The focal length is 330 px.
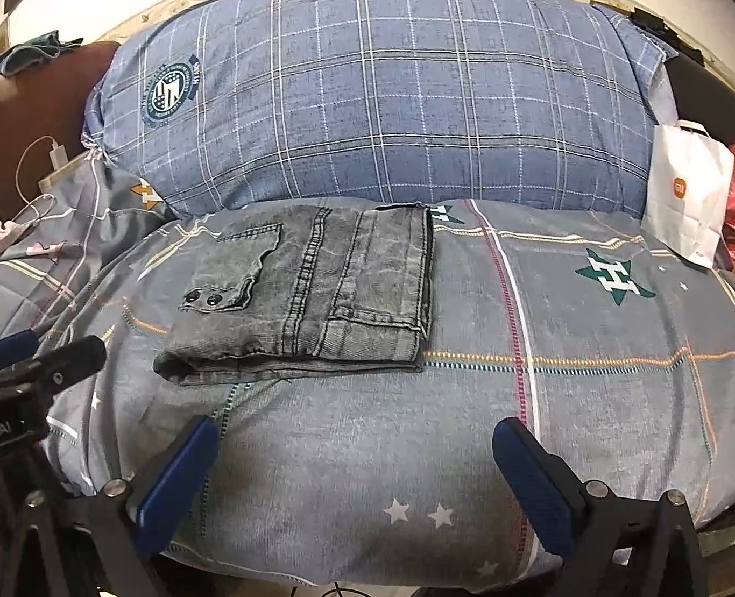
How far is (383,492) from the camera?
0.619 feet

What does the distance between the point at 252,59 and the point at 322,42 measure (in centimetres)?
12.9

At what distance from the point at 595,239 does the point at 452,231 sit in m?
0.24

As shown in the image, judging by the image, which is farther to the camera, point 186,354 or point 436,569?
point 186,354

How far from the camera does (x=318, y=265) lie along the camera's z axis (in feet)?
0.96

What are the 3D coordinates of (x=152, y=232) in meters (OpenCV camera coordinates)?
(-0.410, -0.134, 0.530)

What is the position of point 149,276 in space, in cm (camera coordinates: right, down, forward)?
(-31.8, -3.6, 41.2)

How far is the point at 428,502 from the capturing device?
0.18m

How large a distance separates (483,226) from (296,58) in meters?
0.41

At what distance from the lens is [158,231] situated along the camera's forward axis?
537mm

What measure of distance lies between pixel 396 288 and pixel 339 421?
0.12 meters

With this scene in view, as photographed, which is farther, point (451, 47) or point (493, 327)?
point (451, 47)

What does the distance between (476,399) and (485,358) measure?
1.63 inches

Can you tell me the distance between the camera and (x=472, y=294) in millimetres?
324

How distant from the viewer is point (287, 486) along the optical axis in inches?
7.56

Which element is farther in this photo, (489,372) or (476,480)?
(489,372)

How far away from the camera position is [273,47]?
1.442ft

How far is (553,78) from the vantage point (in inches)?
15.76

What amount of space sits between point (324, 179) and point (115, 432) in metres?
0.47

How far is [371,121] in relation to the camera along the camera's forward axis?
47.8 centimetres

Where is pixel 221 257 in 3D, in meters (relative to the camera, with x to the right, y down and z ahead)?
(-0.153, -0.045, 0.326)

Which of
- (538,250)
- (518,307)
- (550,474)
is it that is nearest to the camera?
(550,474)

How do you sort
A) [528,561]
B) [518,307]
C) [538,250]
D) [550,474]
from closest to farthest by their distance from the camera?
[550,474] < [528,561] < [518,307] < [538,250]
